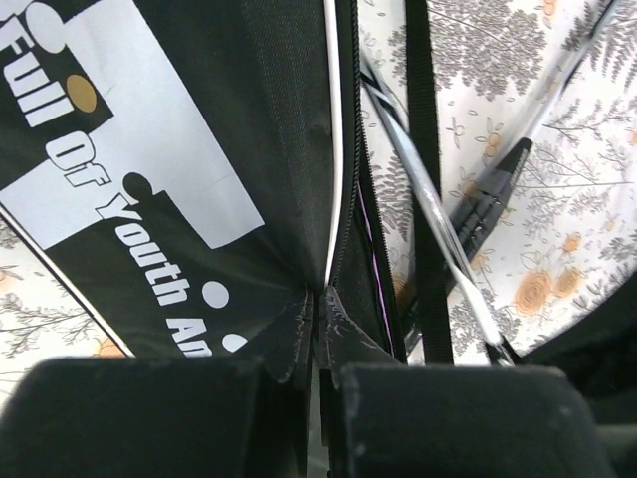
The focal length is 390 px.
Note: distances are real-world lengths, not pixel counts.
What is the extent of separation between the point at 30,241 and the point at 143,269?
5.5 cm

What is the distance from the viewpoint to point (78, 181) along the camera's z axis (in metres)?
0.16

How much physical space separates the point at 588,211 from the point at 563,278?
0.202 ft

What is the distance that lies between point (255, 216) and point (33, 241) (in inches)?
4.26

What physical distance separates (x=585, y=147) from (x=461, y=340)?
0.18 meters

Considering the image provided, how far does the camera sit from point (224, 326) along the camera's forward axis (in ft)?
0.53

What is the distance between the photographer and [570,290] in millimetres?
352

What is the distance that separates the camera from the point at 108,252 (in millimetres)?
166

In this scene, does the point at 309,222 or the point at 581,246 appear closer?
the point at 309,222

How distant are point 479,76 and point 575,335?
0.17 meters

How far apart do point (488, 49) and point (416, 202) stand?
107 millimetres

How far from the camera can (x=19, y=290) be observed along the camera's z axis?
0.19m

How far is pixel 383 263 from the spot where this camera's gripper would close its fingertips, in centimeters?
7.5

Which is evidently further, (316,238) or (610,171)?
(610,171)

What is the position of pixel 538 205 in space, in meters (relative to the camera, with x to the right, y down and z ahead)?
(0.173, -0.029, 0.304)

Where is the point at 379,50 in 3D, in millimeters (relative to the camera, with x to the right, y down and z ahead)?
(34, -109, 219)

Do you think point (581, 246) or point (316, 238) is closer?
point (316, 238)

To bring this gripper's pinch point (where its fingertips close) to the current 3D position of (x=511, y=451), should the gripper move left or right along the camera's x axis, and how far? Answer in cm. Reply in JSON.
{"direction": "right", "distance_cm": 1.7}

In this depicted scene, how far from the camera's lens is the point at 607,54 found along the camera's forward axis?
28.5 centimetres

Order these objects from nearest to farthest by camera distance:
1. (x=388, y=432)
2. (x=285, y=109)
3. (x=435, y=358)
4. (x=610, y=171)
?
(x=388, y=432) → (x=285, y=109) → (x=435, y=358) → (x=610, y=171)

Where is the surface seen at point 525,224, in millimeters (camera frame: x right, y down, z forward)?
(162, -14, 304)

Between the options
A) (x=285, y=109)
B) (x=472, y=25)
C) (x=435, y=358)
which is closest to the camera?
(x=285, y=109)

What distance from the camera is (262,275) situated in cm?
14.8

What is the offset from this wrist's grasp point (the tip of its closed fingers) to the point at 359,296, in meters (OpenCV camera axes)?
(0.023, 0.010, 0.060)

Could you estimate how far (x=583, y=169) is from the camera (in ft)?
1.02

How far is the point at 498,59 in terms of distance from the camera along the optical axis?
0.25m

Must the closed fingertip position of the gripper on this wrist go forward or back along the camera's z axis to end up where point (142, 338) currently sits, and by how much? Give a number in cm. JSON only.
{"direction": "forward", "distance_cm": 2.8}
